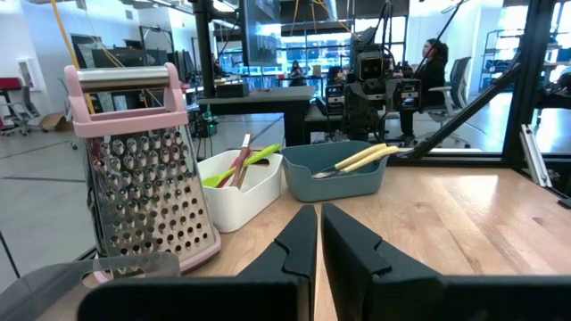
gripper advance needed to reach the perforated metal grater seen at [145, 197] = 19.2 cm
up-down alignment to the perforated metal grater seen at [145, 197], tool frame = 9.0 cm down
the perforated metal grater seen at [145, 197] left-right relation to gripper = Left
